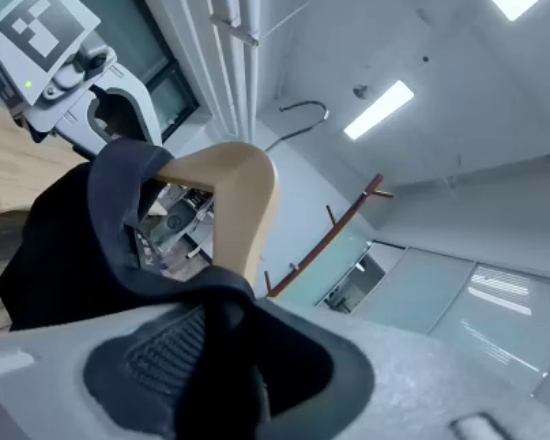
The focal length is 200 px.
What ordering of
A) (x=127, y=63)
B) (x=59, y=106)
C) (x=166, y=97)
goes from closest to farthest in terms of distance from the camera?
(x=59, y=106) < (x=127, y=63) < (x=166, y=97)

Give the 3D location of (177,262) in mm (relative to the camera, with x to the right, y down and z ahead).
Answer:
(-1377, 637, 2730)

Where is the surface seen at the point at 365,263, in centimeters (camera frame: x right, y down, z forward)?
(231.4, 110.9, 524.6)

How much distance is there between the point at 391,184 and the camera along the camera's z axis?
3916mm

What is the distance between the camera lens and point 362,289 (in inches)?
207.86

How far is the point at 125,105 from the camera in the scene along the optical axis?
0.501ft

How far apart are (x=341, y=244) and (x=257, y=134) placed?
250.0 centimetres

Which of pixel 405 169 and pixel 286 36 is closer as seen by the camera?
pixel 286 36

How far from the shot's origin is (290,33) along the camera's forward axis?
215.9 centimetres

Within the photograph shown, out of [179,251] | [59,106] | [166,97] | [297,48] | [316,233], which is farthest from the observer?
[316,233]

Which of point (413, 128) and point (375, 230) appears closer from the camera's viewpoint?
point (413, 128)

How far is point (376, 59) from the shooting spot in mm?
1911

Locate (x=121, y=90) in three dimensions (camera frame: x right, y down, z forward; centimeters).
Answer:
(-14.1, -12.5, 13.8)

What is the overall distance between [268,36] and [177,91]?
4.247 feet

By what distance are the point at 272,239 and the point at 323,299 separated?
146.0 centimetres

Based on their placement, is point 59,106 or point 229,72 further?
point 229,72

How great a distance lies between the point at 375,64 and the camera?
198.8 centimetres

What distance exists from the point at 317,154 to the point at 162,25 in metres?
3.137

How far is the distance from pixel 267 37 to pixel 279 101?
1.720 m

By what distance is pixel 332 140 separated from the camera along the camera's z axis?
3.765 metres

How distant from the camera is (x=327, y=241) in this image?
89.6 cm

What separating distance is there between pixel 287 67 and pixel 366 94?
157.0 centimetres

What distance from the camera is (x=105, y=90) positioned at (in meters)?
0.125
